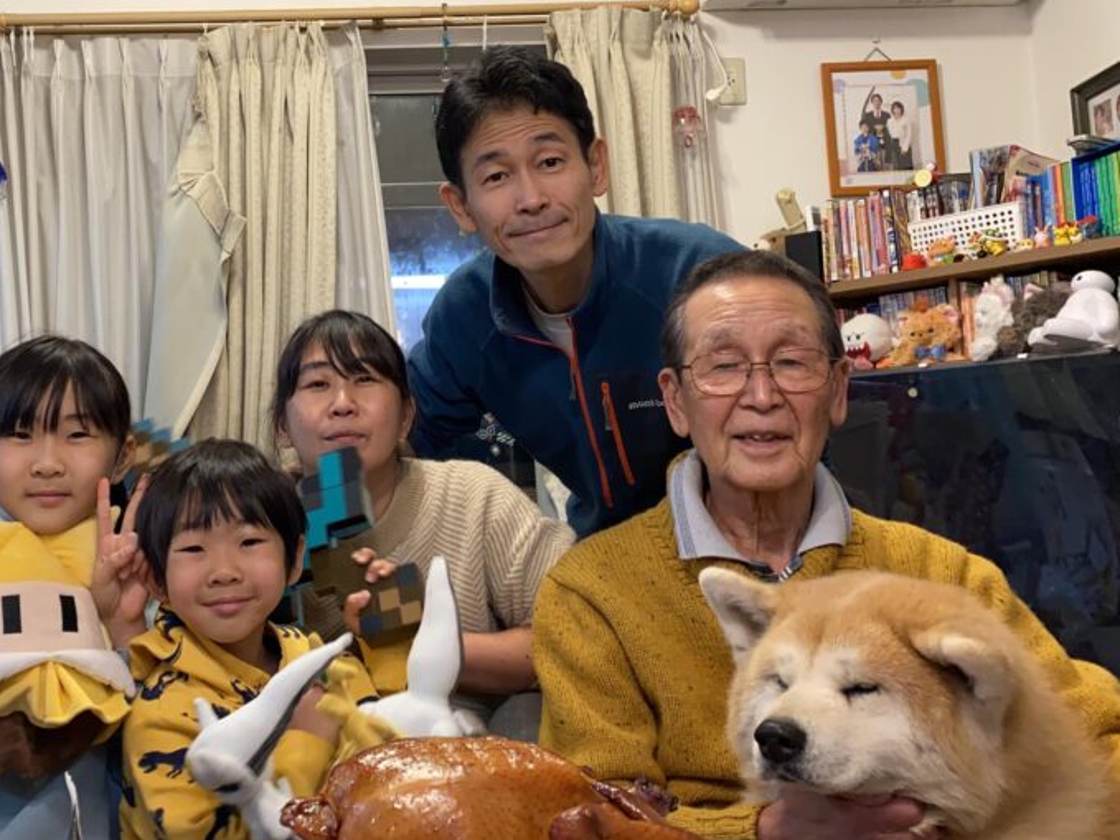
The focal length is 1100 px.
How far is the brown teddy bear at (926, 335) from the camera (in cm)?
295.1
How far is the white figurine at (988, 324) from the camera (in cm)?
279.7
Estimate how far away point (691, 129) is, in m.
3.414
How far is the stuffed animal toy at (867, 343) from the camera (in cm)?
300.8
